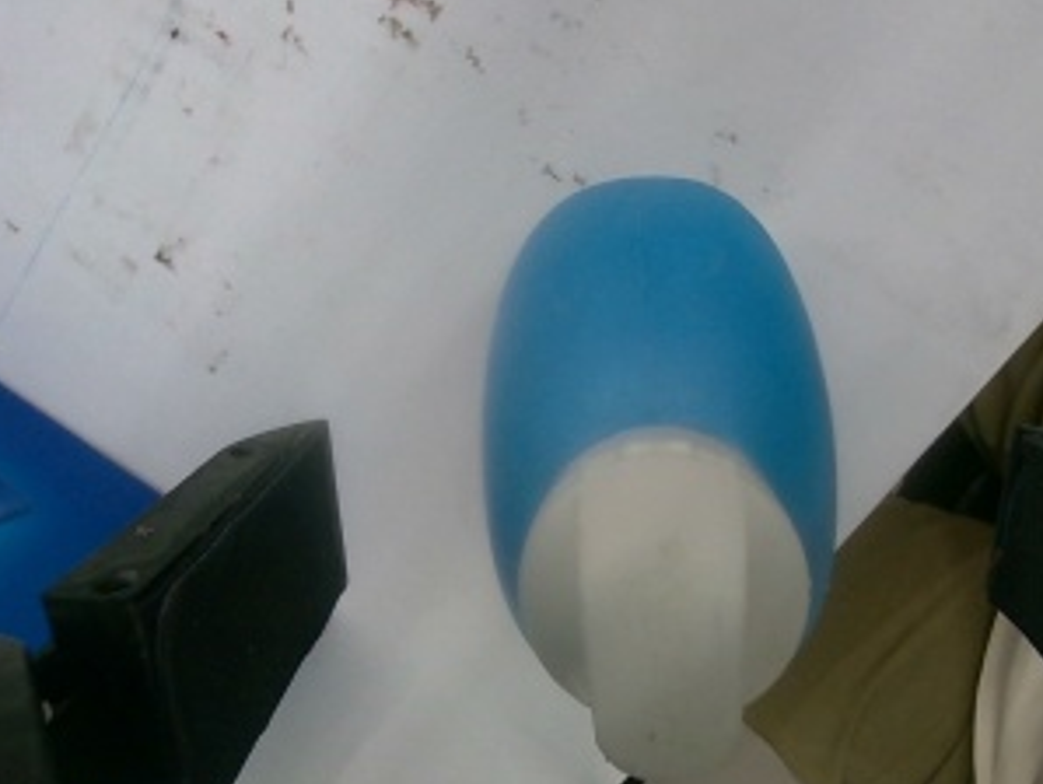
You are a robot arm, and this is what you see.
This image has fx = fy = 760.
Moving the white cap at column 663, row 561 toward the bottle: up or down, as seen in the picture?
Answer: up
Is the white cap at column 663, row 561 less broad than 2cm?
Answer: no
